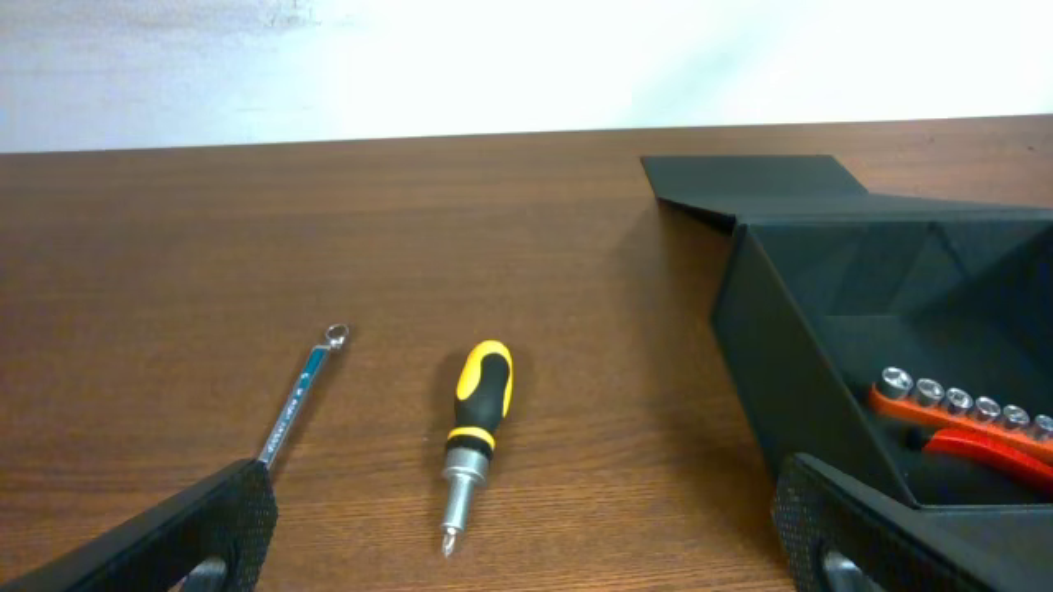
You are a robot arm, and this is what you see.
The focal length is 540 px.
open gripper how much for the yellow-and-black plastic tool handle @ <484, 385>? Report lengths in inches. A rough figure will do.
~1 inch.

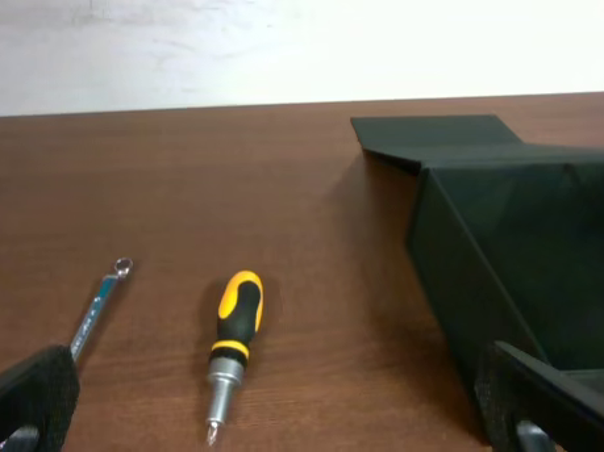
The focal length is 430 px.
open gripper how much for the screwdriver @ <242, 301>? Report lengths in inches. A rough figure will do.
~1 inch.

